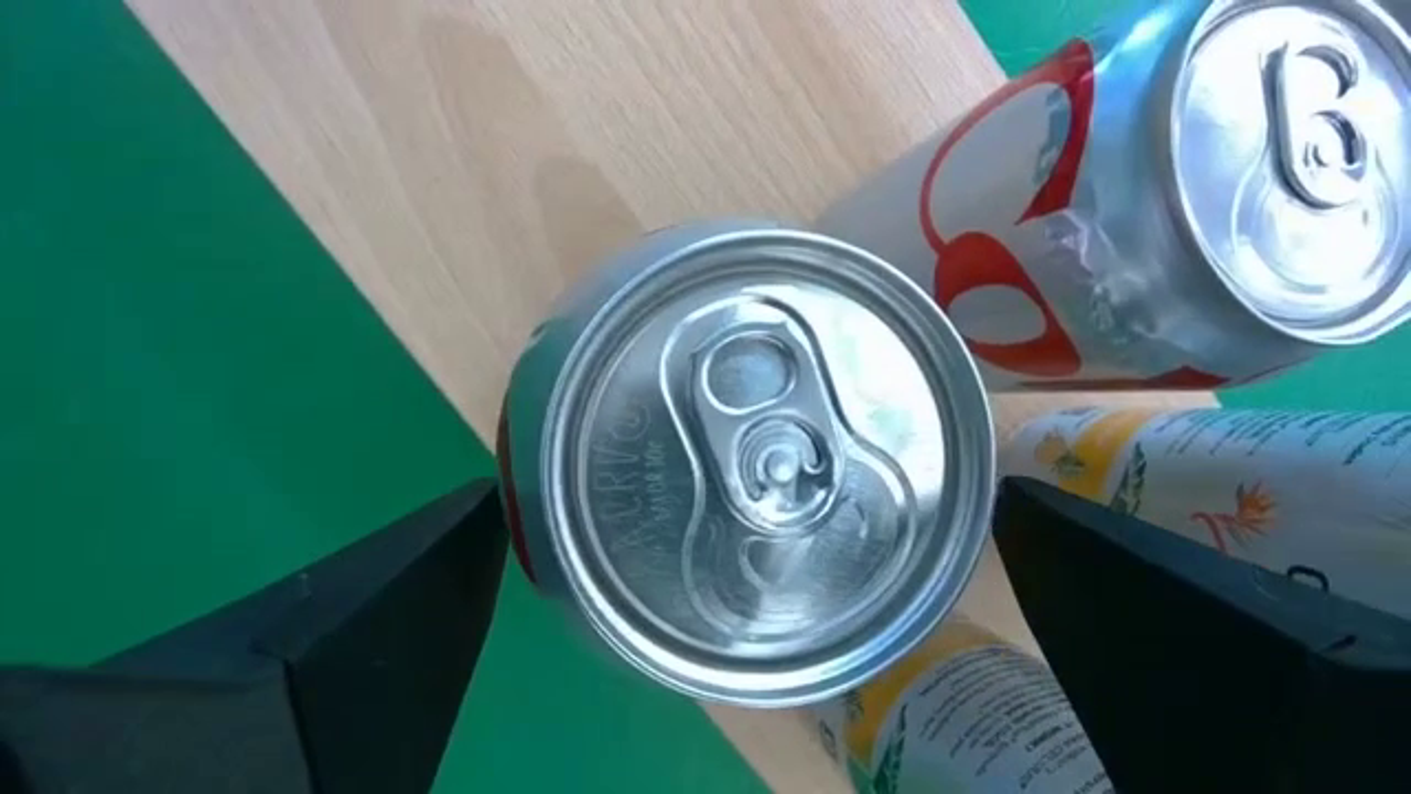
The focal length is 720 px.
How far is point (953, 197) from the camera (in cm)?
13.3
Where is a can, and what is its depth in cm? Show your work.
Location: (746, 431)
Edges: (601, 636), (905, 278)
Apparent size = √((905 − 601)² + (636 − 278)²) = 470 px
True size ≈ 6.2 cm
Distance = focal length × true size / apparent size = 720 × 6.2 / 470 = 9.5 cm
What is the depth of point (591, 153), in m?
0.199
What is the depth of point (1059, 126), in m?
0.109
